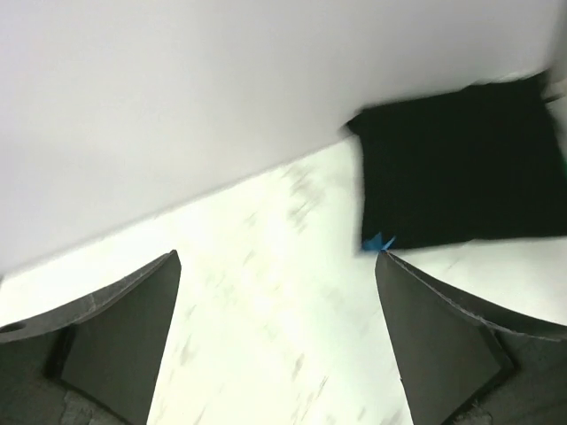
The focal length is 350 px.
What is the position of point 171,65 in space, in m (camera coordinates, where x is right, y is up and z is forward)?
(-0.131, 0.175, 0.408)

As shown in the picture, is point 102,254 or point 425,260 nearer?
point 425,260

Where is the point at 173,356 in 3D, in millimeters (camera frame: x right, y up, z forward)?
(-169, -223, 535)

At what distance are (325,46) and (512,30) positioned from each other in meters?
0.254

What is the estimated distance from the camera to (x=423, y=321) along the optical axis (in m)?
0.100

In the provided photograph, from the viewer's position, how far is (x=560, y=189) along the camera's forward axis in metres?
0.406

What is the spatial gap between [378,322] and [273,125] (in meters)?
0.315

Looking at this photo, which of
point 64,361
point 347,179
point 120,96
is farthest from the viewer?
point 347,179

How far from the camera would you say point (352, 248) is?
0.496m

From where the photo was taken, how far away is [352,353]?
436 mm

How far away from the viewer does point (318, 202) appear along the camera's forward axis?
0.551 metres

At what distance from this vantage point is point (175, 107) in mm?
461

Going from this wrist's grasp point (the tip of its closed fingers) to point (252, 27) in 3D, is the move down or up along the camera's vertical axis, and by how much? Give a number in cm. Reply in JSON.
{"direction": "up", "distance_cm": 22.9}

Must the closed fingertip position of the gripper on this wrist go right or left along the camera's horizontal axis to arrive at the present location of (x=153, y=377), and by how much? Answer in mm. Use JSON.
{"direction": "left", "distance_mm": 42}

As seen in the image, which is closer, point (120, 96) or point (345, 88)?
point (120, 96)

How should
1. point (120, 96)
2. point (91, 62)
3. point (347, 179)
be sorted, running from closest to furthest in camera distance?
point (91, 62), point (120, 96), point (347, 179)

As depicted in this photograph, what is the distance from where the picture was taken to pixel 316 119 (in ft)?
1.735

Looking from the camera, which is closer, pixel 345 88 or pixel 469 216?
pixel 469 216

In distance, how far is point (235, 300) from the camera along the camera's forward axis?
53.5 centimetres

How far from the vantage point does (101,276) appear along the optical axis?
67.3 centimetres

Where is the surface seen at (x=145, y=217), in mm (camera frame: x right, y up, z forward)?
(-265, -8, 672)

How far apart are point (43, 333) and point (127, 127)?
463 mm

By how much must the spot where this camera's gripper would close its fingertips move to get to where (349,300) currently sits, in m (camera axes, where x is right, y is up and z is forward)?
(0.093, -0.097, 0.318)

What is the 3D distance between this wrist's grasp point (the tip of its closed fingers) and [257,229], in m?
0.428

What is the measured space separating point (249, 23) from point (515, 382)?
15.99 inches

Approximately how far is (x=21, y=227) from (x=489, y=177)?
77.8 centimetres

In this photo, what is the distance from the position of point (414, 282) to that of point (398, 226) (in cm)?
37.8
